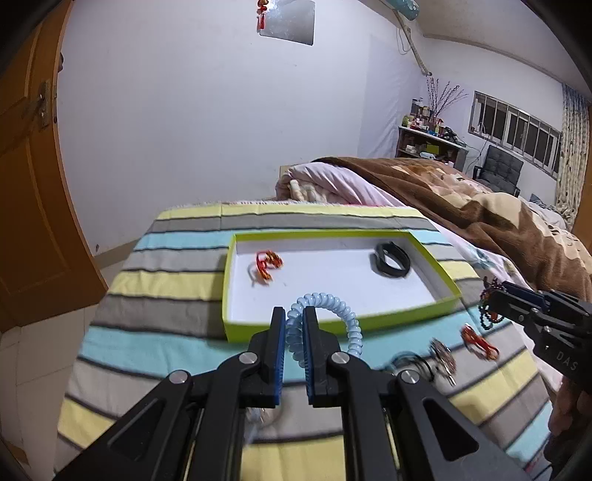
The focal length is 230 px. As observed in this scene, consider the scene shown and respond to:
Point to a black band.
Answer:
(392, 259)

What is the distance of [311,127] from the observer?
1391 mm

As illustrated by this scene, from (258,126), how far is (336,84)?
708 millimetres

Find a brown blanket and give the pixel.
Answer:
[500,222]

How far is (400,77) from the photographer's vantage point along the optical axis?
157.4cm

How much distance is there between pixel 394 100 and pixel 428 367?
7.918 feet

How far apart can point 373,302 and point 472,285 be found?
0.194 meters

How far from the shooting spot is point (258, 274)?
0.285m

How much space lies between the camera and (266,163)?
135.8cm

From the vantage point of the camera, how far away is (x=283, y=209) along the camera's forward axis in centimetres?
43.4

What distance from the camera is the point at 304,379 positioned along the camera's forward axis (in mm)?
180

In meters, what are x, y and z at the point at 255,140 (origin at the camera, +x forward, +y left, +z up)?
(1.224, 0.223, 0.678)

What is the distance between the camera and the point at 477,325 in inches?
8.73

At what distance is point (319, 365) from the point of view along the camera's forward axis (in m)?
0.073

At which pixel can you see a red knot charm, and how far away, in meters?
(266, 263), 0.300 meters

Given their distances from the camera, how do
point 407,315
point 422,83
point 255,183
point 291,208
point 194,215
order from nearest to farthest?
point 407,315 → point 194,215 → point 291,208 → point 255,183 → point 422,83

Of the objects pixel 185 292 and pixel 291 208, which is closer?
pixel 185 292

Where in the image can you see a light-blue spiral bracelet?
[326, 315]

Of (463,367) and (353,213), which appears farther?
(353,213)

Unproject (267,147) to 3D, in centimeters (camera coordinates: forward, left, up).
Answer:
(129.5, 15.4, 66.4)

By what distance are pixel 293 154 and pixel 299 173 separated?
0.821 metres
